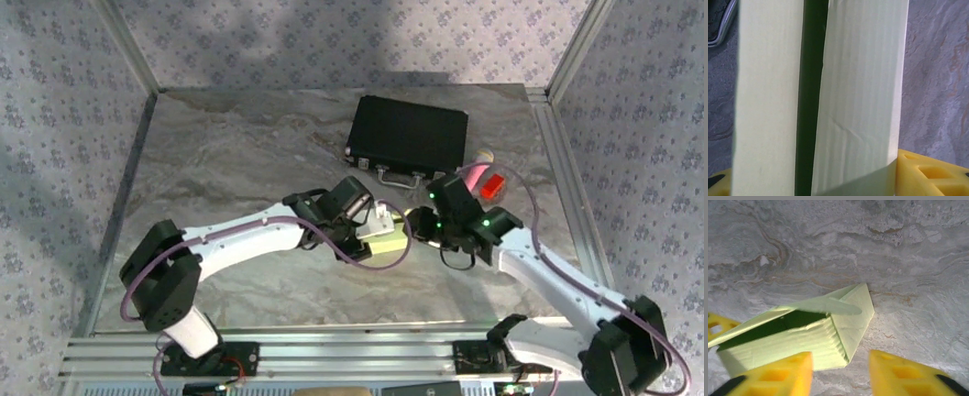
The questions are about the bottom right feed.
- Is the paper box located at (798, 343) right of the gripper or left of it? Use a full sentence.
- In the photo, the paper box located at (798, 343) is found to the left of the gripper.
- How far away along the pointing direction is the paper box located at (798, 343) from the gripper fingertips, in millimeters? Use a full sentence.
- The gripper's remaining advance to be level with the paper box located at (798, 343) is 23 millimeters.
